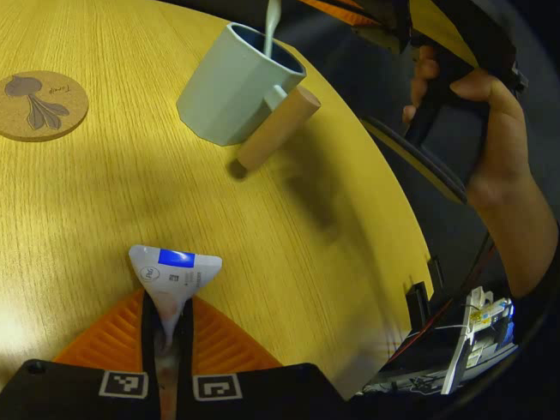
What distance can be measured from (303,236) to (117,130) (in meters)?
0.18

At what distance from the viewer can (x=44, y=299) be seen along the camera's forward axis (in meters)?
0.09

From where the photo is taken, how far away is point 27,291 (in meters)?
0.09

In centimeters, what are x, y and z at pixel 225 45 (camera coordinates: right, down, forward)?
(-2.8, -13.1, 16.0)

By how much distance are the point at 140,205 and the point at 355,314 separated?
0.23m

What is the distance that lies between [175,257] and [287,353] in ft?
0.41

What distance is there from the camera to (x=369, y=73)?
2.397ft

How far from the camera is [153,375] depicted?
0.221 feet

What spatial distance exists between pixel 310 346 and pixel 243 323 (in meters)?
0.07

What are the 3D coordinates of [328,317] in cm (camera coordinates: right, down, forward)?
(5.0, 10.4, 22.5)

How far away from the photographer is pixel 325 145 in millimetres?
367

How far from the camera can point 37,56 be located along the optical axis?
13.2 centimetres

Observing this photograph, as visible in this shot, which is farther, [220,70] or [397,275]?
[397,275]

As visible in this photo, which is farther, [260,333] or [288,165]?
[288,165]

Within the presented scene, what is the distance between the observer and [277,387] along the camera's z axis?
0.229 feet

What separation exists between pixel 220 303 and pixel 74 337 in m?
0.09

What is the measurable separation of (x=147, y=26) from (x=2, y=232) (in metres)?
0.35

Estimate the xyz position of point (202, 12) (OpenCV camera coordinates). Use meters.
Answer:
(-0.107, -0.444, 0.401)

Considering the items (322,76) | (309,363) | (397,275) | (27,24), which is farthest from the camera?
(322,76)

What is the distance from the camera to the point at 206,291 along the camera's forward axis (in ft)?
0.52

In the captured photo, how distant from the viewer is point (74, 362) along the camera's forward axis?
0.204 ft

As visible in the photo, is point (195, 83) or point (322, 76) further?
point (322, 76)

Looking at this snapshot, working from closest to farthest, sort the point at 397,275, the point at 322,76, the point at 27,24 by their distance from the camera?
the point at 27,24, the point at 397,275, the point at 322,76
